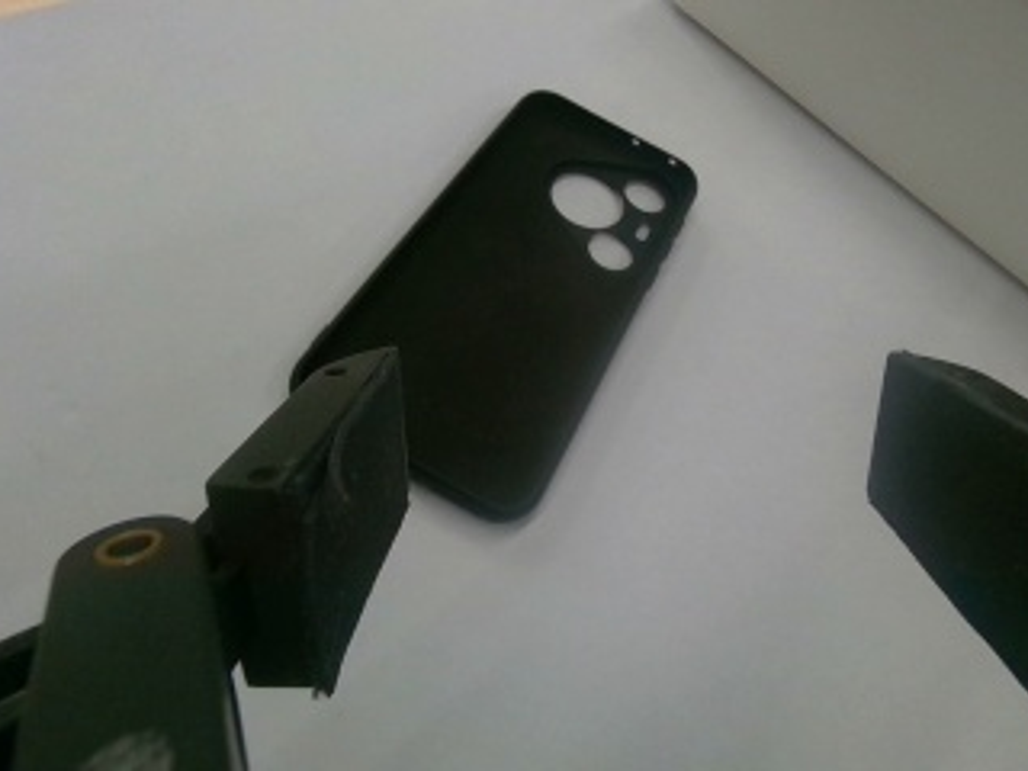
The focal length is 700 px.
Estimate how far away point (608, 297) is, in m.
0.246
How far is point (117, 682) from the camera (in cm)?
5.1
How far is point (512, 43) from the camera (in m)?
0.306
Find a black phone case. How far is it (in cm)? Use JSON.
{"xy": [499, 313], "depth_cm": 22.9}
